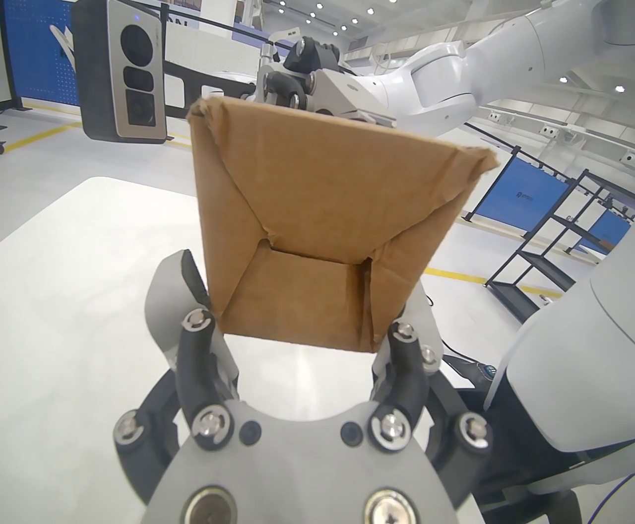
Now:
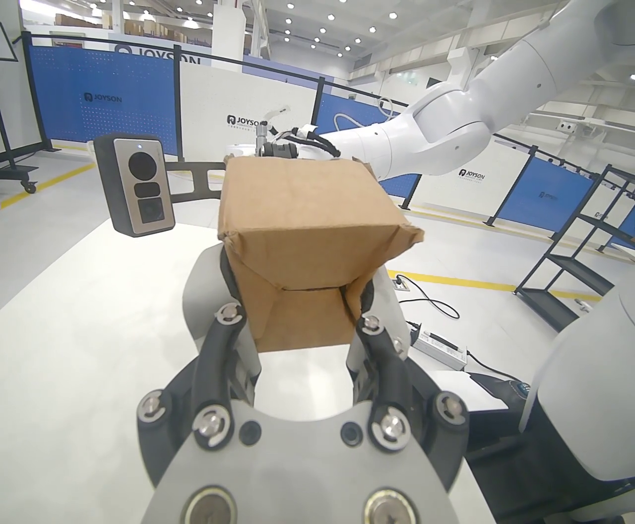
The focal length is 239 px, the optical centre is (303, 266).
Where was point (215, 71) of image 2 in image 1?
[203, 35]
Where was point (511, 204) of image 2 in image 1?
[489, 202]
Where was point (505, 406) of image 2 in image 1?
[472, 385]
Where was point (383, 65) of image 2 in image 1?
[379, 49]
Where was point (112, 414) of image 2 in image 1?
[90, 374]
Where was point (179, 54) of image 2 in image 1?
[166, 14]
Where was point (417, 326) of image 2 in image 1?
hidden
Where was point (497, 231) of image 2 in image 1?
[474, 227]
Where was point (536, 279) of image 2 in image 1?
[506, 274]
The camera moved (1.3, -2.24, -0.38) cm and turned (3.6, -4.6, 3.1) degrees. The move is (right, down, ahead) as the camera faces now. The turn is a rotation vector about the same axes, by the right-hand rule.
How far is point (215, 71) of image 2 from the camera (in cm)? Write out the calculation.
In image 1: (203, 35)
Lens distortion: too large to triangulate
Depth: about 223.5 cm
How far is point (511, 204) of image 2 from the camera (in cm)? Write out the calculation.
In image 1: (489, 202)
Lens distortion: too large to triangulate
Depth: about 334.0 cm
